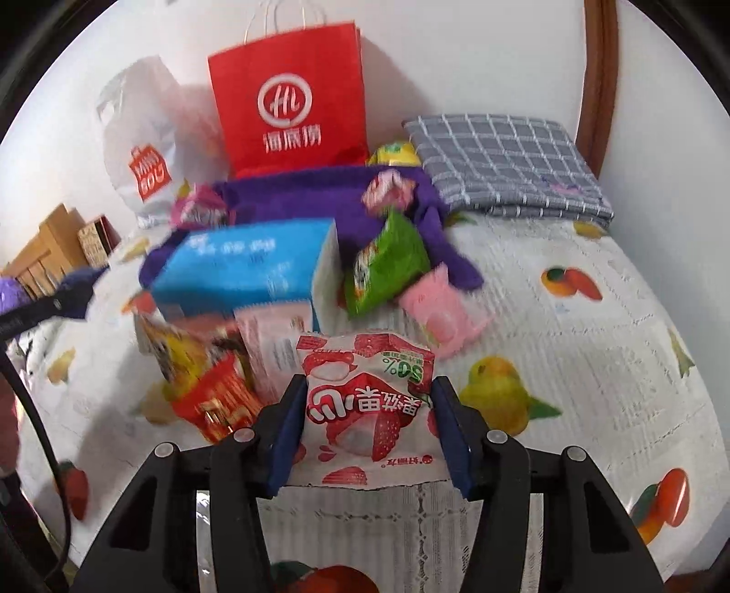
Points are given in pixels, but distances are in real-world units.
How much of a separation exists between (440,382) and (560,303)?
193 millimetres

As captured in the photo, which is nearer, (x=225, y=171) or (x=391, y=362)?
(x=391, y=362)

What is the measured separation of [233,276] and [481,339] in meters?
0.188

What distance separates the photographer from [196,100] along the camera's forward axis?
35.6 centimetres

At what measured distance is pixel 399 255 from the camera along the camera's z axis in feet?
0.681

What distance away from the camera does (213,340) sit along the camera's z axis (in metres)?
0.177

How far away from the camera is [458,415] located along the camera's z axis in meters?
0.087

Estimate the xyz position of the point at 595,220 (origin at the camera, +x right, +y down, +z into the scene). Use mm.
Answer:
(373, -150, 338)

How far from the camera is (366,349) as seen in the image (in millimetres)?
122

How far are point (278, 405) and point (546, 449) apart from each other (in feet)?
0.526

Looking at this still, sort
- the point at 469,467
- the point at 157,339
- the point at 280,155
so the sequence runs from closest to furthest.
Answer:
1. the point at 469,467
2. the point at 157,339
3. the point at 280,155

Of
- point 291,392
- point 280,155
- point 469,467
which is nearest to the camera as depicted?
point 469,467

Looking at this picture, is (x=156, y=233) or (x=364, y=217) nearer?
(x=364, y=217)

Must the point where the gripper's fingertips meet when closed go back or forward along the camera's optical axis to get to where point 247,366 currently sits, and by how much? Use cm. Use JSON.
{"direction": "forward", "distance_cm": 3.9}

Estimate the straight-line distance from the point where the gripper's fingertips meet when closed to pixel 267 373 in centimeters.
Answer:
7.6

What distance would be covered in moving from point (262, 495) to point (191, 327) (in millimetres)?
169

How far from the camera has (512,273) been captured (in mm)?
251

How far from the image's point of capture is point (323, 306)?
7.75 inches

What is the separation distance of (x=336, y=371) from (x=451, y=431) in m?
0.051

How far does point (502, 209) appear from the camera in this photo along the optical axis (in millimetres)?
320

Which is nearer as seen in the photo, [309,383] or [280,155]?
[309,383]

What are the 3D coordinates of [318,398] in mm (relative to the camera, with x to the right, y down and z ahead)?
(-20, 33, 100)

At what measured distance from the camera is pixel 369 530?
0.117 meters

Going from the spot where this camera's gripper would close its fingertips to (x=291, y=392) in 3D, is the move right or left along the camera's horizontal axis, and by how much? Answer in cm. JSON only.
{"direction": "left", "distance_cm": 3.1}

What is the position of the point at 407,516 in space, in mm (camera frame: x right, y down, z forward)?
(20, 111, 121)

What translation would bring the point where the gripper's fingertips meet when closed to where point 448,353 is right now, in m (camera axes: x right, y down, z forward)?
(0.054, -0.006, 0.064)

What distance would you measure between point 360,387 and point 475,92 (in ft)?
1.786
